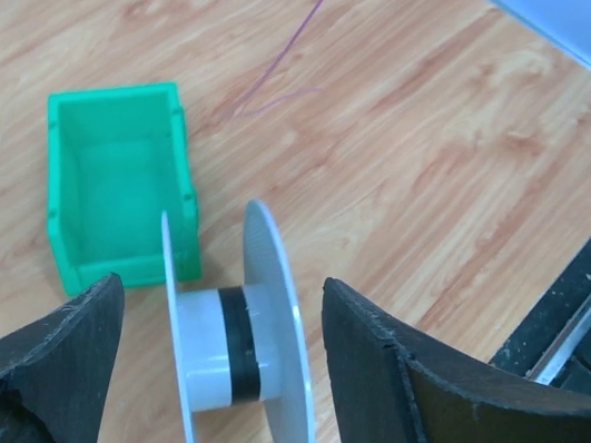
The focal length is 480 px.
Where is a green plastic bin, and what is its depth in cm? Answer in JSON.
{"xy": [117, 134], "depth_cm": 49.9}
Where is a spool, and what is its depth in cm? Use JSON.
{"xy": [242, 356], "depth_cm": 30.0}
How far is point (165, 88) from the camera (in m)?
0.45
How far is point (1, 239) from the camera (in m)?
0.47
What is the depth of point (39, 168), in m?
0.50
